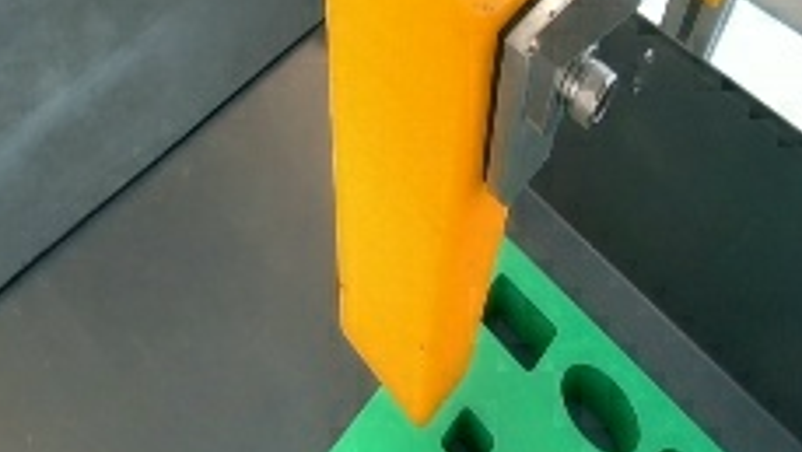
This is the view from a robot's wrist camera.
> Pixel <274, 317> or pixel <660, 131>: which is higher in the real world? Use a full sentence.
Of pixel <274, 317> and pixel <660, 131>, pixel <660, 131> is higher.
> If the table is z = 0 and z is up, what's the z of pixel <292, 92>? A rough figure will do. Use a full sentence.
Pixel <292, 92> is 0.00 m above the table.
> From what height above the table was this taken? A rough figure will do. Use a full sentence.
The camera is 0.41 m above the table.
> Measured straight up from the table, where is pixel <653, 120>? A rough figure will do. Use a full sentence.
Relative to the table, the height of pixel <653, 120> is 0.10 m.
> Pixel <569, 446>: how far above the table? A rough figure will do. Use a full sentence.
Relative to the table, the height of pixel <569, 446> is 0.05 m.
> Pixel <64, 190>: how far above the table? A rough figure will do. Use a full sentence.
Measured up from the table, pixel <64, 190> is at 0.02 m.
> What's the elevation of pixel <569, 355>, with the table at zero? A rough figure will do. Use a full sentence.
Pixel <569, 355> is 0.05 m above the table.
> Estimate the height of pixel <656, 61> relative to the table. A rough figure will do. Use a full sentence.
Relative to the table, the height of pixel <656, 61> is 0.13 m.
